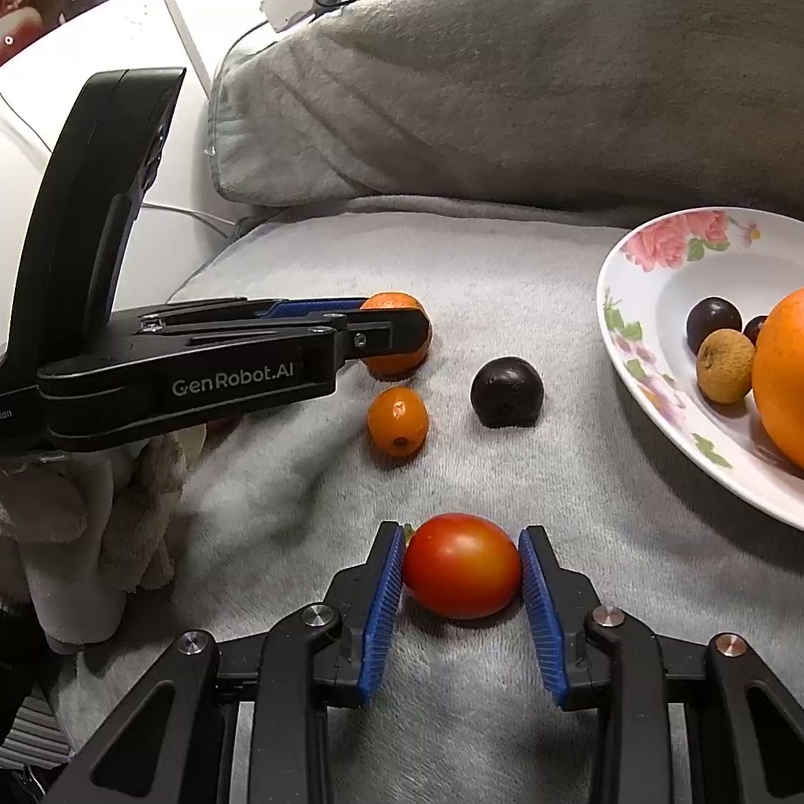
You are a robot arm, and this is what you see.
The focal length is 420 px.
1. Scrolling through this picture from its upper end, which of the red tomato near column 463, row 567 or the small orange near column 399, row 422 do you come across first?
The small orange
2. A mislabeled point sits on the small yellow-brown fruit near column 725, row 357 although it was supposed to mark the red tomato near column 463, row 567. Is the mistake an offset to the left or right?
Right
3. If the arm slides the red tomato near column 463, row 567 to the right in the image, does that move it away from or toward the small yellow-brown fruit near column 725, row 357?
Toward
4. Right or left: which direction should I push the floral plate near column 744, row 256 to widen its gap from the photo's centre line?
Right
